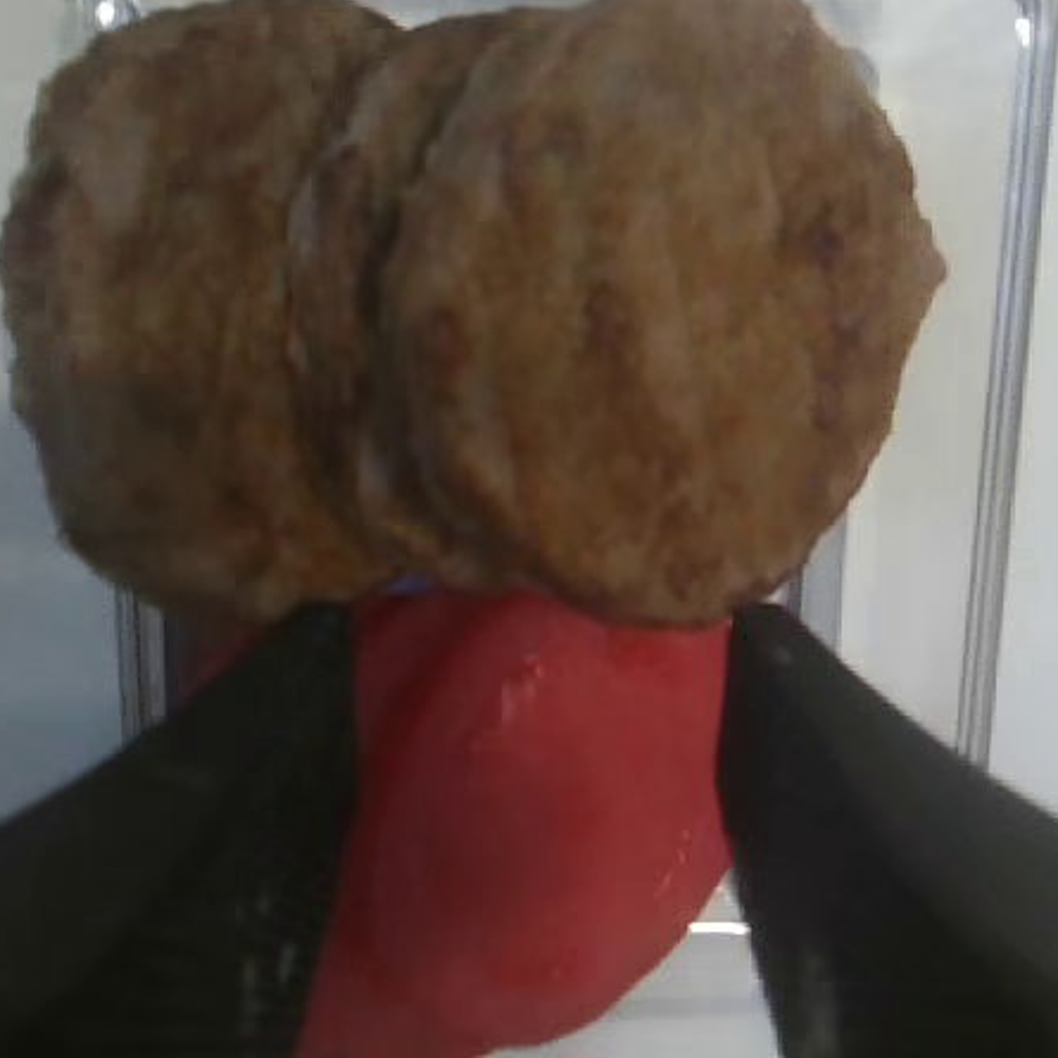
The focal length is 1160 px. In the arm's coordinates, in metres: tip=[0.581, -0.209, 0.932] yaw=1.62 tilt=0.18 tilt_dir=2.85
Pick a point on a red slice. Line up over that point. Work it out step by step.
Red slice: pixel (543, 854)
Going straight down, the gripper lands at: (526, 589)
Error right in the picture ≈ 0.005 m
Error up in the picture ≈ -0.058 m
Picture right, in the arm's axes = (cos(yaw), sin(yaw)) = (cos(1.62), sin(1.62)) = (-0.049, 0.999)
Picture up, in the arm's axes = (-sin(yaw), cos(yaw)) = (-0.999, -0.049)
Move = error right * picture right + error up * picture up = 0.005 * (-0.049, 0.999) + (-0.058) * (-0.999, -0.049) = (0.058, 0.008) m
Target = tip + move = (0.581, -0.209) + (0.058, 0.008) = (0.639, -0.201) m
Distance to move = sqrt(0.058^2 + 0.008^2) = 0.059 m
Lined up already (within 0.02 m)? 0.059 >= 0.02, so no
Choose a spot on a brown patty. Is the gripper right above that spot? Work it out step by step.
Brown patty: pixel (172, 141)
Going straight down, the gripper lands at: (526, 589)
Error right in the picture ≈ -0.044 m
Error up in the picture ≈ 0.057 m
Picture right, in the arm's axes = (cos(yaw), sin(yaw)) = (cos(1.62), sin(1.62)) = (-0.049, 0.999)
Picture up, in the arm's axes = (-sin(yaw), cos(yaw)) = (-0.999, -0.049)
Move = error right * picture right + error up * picture up = -0.044 * (-0.049, 0.999) + 0.057 * (-0.999, -0.049) = (-0.055, -0.047) m
Target = tip + move = (0.581, -0.209) + (-0.055, -0.047) = (0.526, -0.256) m
Distance to move = sqrt((-0.055)^2 + (-0.047)^2) = 0.072 m
Lined up (within 0.02 m)? 0.072 >= 0.02, so no
